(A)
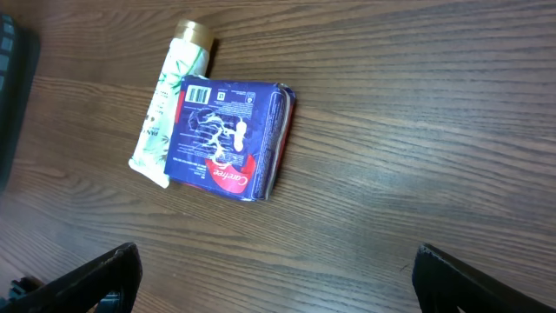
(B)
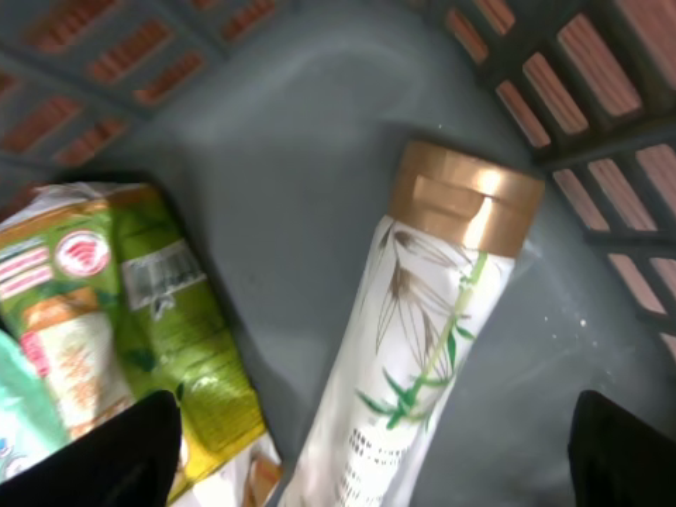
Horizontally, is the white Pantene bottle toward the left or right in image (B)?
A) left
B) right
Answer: B
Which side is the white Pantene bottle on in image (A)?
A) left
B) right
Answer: A
